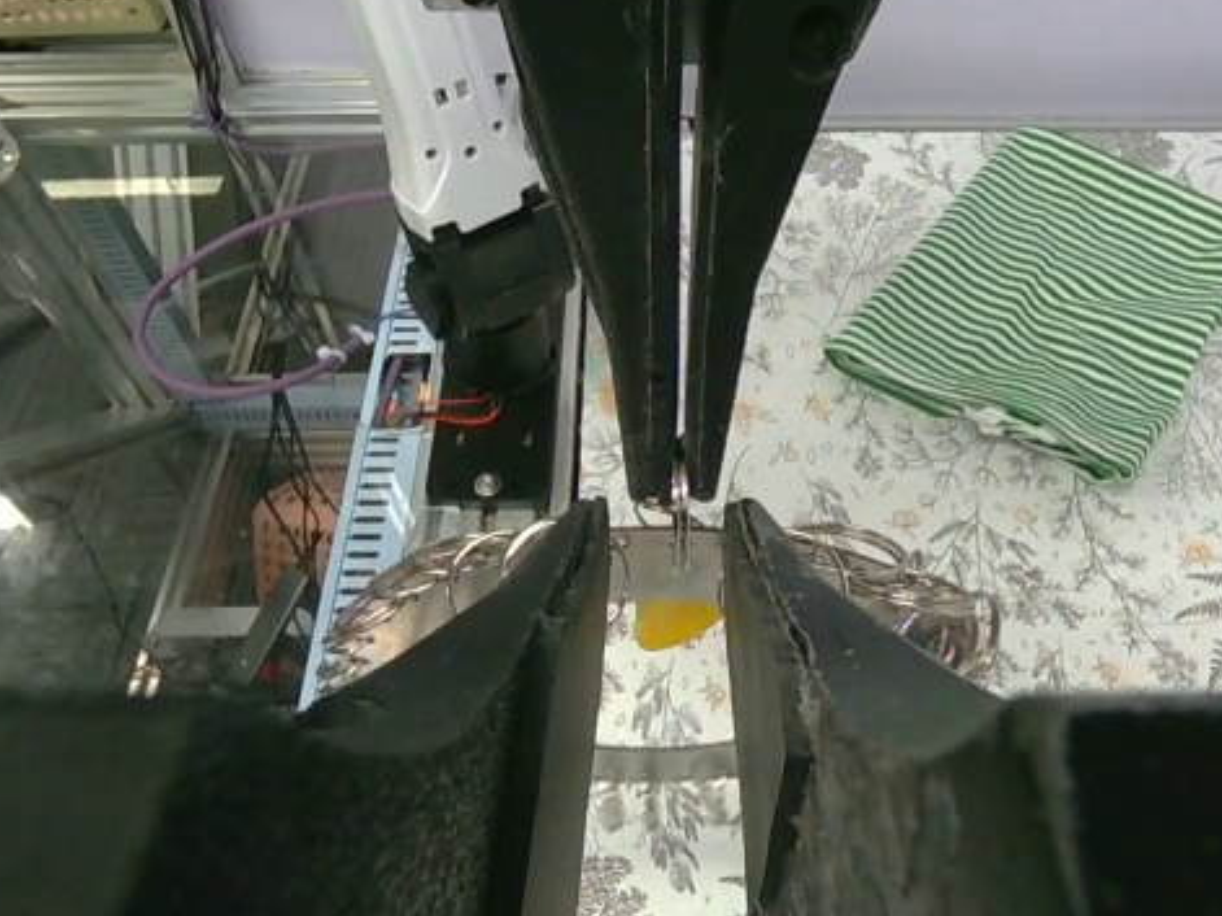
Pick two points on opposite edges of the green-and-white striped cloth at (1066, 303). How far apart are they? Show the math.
Real size ≈ 18.7 cm
Edges: (919, 241), (1196, 358)
Size in the image = √((1196 - 919)² + (358 - 241)²) = 301 px
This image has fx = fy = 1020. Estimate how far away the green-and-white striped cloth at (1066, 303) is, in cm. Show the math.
Depth = focal length × real size / size in the image = 1020 × 18.7 / 301 = 63.4 cm
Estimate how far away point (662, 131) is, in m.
0.131
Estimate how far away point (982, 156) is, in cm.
76.0
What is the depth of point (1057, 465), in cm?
59.3
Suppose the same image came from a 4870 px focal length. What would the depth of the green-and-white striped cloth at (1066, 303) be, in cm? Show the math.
Depth = focal length × real size / size in the image = 4870 × 18.7 / 301 = 302.6 cm
